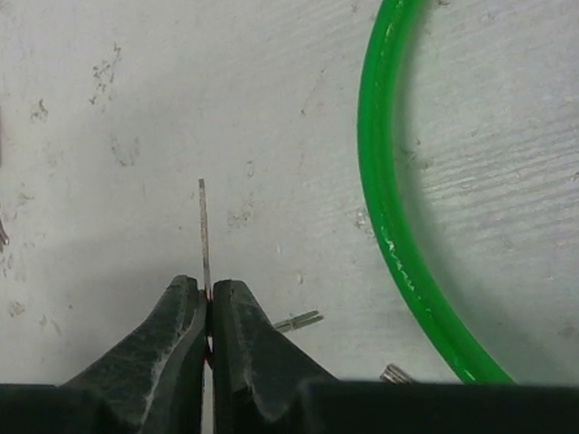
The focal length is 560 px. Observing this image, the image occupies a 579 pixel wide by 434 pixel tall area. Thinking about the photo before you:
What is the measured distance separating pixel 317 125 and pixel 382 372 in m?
0.099

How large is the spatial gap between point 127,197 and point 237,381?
0.236 m

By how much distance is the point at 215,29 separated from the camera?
0.263 m

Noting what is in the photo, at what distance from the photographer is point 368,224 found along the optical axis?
0.218 m

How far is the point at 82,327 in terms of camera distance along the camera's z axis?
320mm

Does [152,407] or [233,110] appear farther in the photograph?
[233,110]

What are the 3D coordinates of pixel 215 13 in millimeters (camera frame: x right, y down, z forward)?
(-35, -96, 263)

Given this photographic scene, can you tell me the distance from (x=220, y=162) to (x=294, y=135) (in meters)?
0.042

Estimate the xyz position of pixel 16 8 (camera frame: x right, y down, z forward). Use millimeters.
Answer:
(-188, -144, 367)

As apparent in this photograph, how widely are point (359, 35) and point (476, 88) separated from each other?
0.167ft

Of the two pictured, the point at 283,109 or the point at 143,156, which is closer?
the point at 283,109

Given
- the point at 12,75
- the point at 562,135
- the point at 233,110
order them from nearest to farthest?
1. the point at 562,135
2. the point at 233,110
3. the point at 12,75

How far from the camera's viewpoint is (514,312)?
0.190m

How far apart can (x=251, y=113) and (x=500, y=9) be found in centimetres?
10.6

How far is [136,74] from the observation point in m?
0.295

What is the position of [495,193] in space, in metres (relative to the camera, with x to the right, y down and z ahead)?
(0.067, -0.008, 0.193)

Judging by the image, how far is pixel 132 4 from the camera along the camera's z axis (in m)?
0.297

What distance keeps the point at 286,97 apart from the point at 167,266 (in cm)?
10.4

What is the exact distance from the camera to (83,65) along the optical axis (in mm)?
322

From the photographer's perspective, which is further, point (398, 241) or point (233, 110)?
point (233, 110)

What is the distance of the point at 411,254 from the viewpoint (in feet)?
0.636

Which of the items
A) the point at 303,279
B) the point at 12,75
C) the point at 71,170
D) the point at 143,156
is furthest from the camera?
the point at 12,75

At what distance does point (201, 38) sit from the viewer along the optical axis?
0.268m
